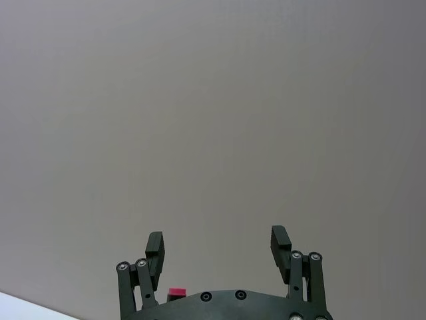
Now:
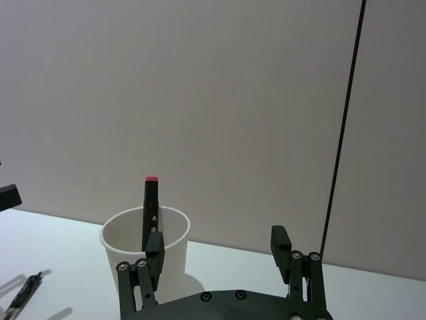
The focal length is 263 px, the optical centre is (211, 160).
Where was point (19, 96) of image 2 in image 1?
[37, 162]
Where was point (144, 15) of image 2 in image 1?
[185, 83]
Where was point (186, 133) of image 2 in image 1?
[223, 222]
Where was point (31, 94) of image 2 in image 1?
[50, 161]
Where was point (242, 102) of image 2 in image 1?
[301, 189]
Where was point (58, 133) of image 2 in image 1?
[71, 207]
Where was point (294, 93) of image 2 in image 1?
[376, 182]
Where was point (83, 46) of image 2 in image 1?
[113, 113]
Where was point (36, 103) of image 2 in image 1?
[53, 171]
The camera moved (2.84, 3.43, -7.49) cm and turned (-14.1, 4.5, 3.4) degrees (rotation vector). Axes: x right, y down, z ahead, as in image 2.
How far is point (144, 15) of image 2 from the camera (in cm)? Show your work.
In image 1: (185, 83)
Lens distortion: small
Corrected for the turn = (185, 83) rotated by (14.1, -4.5, -3.4) degrees = (152, 7)
Disparity in x = 152 - 144 = 8 px, too small to triangulate
Depth by eye: about 33.5 cm
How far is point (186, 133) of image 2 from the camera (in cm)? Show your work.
In image 1: (223, 222)
Lens distortion: small
Corrected for the turn = (223, 222) rotated by (14.1, -4.5, -3.4) degrees = (204, 156)
Disparity in y = 156 - 133 = 23 px
Pixels from centre = 156 - 160 = -4 px
Depth = (focal length * move down - pixels from centre * move ahead) / disparity = (263 * 3.43 - (-4) * (-7.49)) / 23 = (902.09 - 29.96) / 23 = 872.13 / 23 = 37.9 cm
